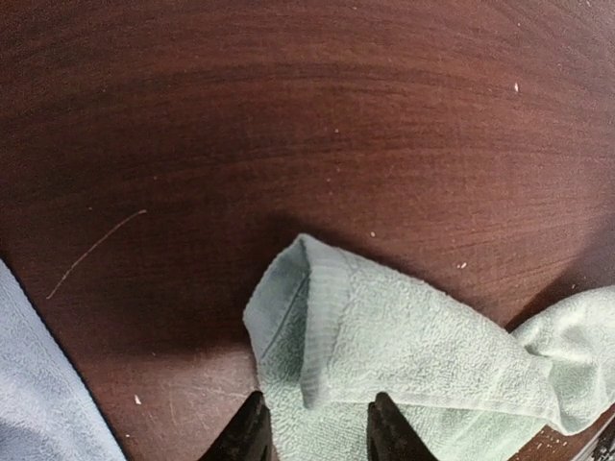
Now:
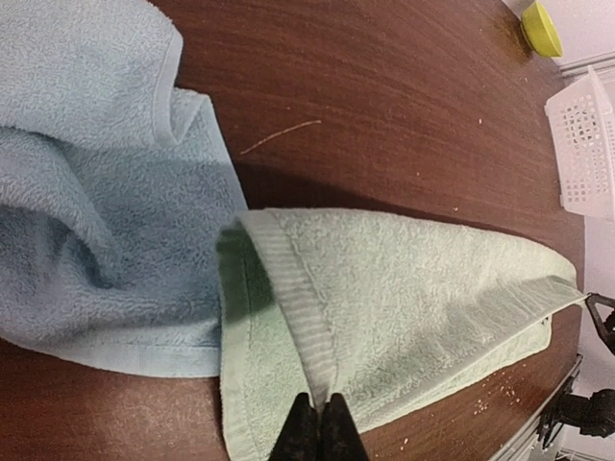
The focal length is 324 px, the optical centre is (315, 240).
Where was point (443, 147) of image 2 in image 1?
[434, 161]
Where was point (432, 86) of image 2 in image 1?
[407, 48]
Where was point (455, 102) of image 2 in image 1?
[460, 65]
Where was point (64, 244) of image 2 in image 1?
out of view
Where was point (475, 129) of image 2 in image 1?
[503, 103]
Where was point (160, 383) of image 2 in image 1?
out of view
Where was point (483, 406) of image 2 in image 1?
out of view
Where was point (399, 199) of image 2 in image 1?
hidden
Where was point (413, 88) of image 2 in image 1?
[359, 65]
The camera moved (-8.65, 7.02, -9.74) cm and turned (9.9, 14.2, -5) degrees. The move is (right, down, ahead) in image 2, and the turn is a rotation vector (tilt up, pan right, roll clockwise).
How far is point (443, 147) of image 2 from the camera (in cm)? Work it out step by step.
In image 1: (434, 161)
Lens distortion: too large to triangulate
Estimated depth ≈ 24.8 cm
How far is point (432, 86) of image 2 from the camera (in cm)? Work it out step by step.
In image 1: (407, 48)
Lens distortion: too large to triangulate
Estimated depth ≈ 24.6 cm
